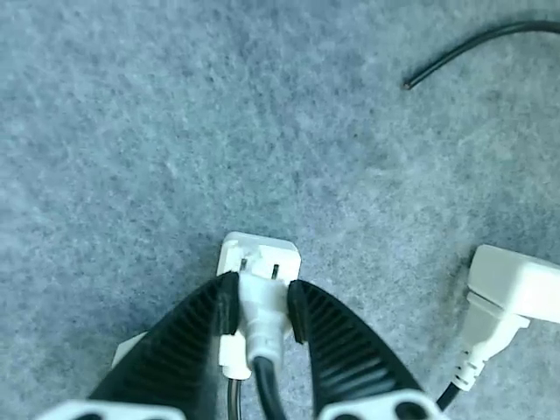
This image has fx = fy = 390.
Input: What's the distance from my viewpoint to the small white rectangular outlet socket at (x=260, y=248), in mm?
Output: Estimated at 146 millimeters.
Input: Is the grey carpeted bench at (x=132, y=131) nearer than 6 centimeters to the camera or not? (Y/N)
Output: N.
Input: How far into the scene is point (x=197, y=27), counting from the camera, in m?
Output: Depth: 0.140 meters.
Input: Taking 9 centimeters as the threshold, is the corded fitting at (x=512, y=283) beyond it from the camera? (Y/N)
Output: Y.
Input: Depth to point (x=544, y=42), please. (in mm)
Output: It's about 159 millimeters away.
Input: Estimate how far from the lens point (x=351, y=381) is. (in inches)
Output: The depth is 3.3 inches.
